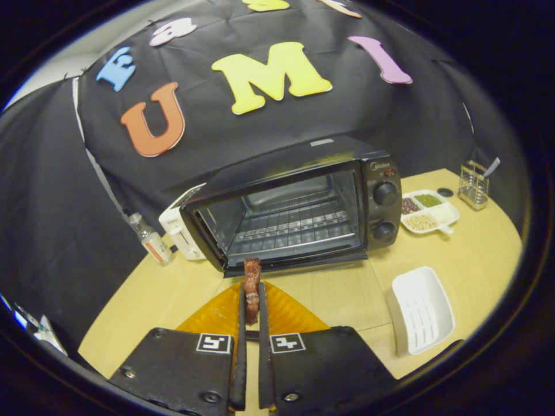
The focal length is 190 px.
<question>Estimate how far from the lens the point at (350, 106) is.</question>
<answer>50.1 centimeters</answer>
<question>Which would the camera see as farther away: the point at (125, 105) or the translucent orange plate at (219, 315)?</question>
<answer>the point at (125, 105)</answer>
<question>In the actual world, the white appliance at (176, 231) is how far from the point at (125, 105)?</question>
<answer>70.7 centimeters</answer>
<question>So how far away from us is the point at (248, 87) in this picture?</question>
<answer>48.9 centimeters</answer>
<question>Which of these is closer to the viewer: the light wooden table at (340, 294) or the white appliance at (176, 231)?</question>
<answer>the light wooden table</answer>
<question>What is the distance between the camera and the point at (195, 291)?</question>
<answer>34.3 centimeters</answer>
